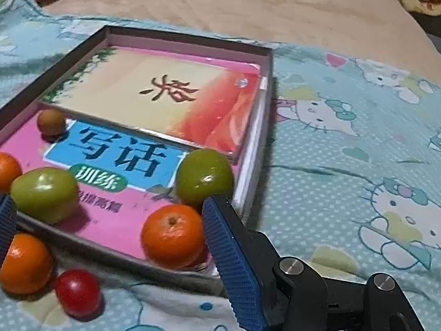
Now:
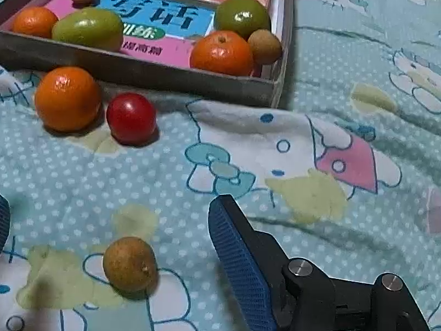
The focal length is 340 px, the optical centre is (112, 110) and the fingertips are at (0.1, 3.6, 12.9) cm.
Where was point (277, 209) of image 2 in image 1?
out of view
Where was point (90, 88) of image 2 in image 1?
[41, 260]
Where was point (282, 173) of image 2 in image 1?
out of view
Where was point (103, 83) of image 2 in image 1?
[56, 249]
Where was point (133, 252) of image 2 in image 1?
out of view
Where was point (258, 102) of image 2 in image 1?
[200, 288]
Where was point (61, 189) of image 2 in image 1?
out of view
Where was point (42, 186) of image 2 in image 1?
out of view
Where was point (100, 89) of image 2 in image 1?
[53, 257]
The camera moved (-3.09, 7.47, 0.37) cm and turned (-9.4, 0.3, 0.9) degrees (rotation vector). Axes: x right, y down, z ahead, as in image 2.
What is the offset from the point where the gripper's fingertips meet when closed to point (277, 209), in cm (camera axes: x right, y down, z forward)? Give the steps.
Same point in image 1: out of view, so can't triangulate
Depth by eye ≈ 13.6 cm
Right of the camera ≈ 7.4 cm
Down from the camera ≈ 4.5 cm
From the fingertips = (right, down, depth) - fingertips = (7.4, 4.5, 13.6) - (0.1, 3.6, 12.9) = (7.3, 0.9, 0.7) cm
Between the fingers? no
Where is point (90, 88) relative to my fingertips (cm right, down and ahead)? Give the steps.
Same point in image 1: (41, 260)
Lens distortion: too large to triangulate
Depth by eye ≈ 19.9 cm
Right of the camera = (x - centre x) × depth / focal length = (90 - 112) × 19.9 / 340 = -1.3 cm
Down from the camera = (y - centre y) × depth / focal length = (88 - 110) × 19.9 / 340 = -1.3 cm
From the fingertips = (right, down, depth) - fingertips = (-1.3, -1.3, 19.9) - (0.1, 3.6, 12.9) = (-1.4, -4.9, 7.0) cm
Between the fingers? no
